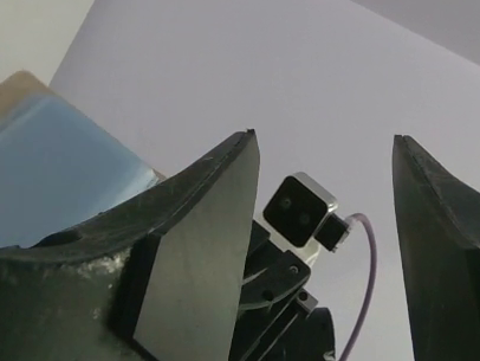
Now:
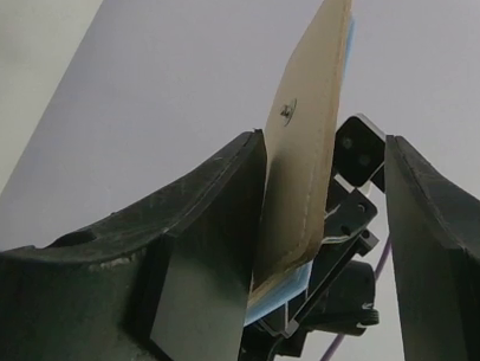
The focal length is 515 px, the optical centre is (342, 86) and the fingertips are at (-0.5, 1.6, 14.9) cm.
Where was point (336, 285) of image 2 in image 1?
[287, 342]
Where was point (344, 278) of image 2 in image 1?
[300, 329]
